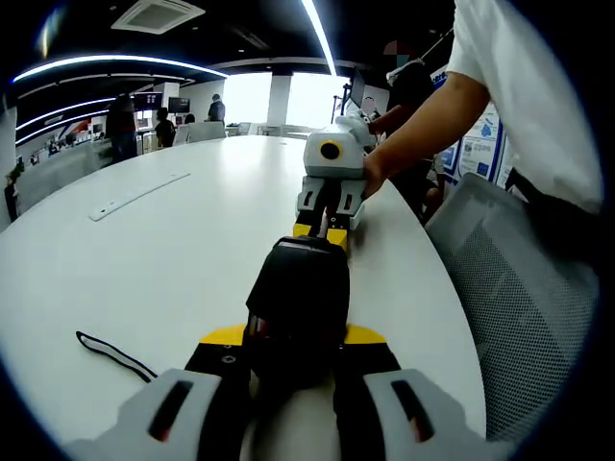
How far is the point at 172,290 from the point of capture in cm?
15.5

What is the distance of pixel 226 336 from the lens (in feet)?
0.293

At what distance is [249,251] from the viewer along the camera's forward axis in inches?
8.88

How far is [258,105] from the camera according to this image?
497.6cm

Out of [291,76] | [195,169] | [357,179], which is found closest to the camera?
[357,179]

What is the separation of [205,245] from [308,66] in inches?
245.16

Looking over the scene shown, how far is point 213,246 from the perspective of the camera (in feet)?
0.731

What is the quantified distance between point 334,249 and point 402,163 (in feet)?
0.926

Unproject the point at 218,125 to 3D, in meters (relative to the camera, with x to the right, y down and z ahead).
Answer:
(-0.716, -0.952, 1.466)

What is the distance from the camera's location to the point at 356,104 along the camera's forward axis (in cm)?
177.1

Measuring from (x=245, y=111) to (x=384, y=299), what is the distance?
252.72 inches

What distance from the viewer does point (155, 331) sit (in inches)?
4.53

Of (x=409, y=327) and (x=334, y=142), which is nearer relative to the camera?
(x=409, y=327)

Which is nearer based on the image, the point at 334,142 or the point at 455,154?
the point at 334,142

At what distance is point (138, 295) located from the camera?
138mm

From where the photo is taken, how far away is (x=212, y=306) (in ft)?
0.497

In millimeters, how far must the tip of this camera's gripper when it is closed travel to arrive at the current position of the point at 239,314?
64

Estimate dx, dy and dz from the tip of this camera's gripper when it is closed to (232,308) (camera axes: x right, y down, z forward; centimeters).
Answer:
(-6.1, 0.3, 3.9)

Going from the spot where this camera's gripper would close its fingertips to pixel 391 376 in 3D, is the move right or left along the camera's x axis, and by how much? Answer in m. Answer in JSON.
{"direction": "right", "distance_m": 0.031}

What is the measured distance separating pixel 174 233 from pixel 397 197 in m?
0.538

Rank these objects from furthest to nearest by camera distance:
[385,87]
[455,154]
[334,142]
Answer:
1. [385,87]
2. [455,154]
3. [334,142]

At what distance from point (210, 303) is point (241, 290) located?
3.2cm

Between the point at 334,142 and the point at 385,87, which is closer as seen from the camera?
the point at 334,142

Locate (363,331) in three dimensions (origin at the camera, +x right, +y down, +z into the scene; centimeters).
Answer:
(3.4, 5.2, 9.7)

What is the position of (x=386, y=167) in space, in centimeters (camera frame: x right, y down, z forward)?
(14.4, -11.4, 30.6)

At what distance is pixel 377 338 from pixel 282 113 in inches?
238.62

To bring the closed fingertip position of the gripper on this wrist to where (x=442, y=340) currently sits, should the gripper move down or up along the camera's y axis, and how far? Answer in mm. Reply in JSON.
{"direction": "down", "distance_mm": 43}
